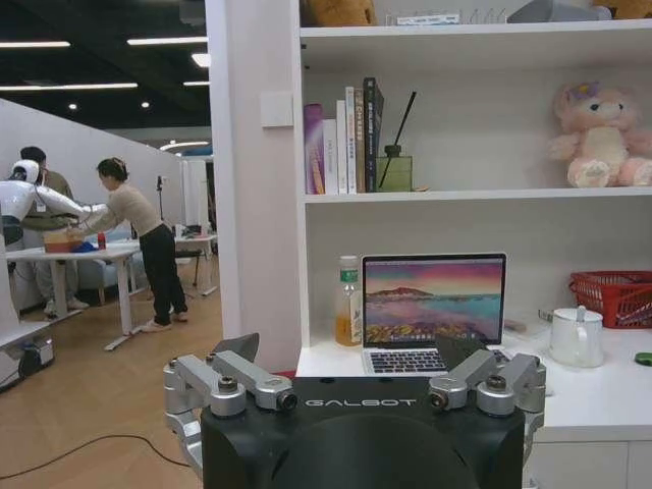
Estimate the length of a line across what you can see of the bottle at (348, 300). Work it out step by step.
Physical size: about 20.3 cm
Endpoints: (348, 256), (348, 345)
Apparent size = 345 - 256 = 89 px
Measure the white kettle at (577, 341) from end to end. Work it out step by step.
Physical size: about 11.1 cm
Endpoints: (577, 309), (577, 366)
Apparent size = 366 - 309 = 57 px
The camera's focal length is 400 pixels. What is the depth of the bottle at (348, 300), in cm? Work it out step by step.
Distance = focal length * physical size / apparent size = 400 * 20.3 / 89 = 91.2 cm
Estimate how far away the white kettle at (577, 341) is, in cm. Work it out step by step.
Distance = focal length * physical size / apparent size = 400 * 11.1 / 57 = 77.9 cm
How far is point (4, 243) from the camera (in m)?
2.393
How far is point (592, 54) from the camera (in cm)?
96.2
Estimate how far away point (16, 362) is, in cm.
241.1
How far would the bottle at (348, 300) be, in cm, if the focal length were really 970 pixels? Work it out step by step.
Distance = focal length * physical size / apparent size = 970 * 20.3 / 89 = 221.2 cm
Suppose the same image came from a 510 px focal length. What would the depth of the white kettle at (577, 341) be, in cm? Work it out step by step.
Distance = focal length * physical size / apparent size = 510 * 11.1 / 57 = 99.3 cm
